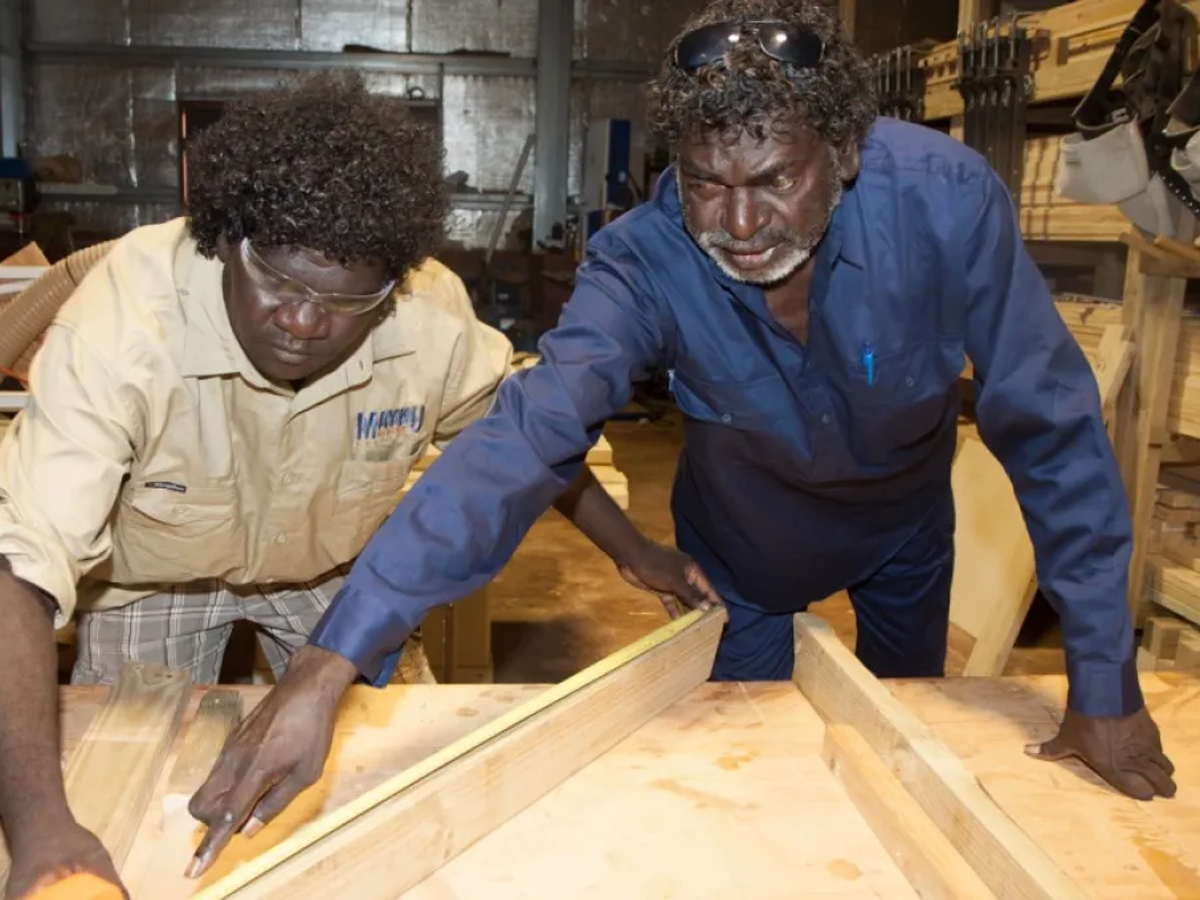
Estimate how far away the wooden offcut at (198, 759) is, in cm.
133.5
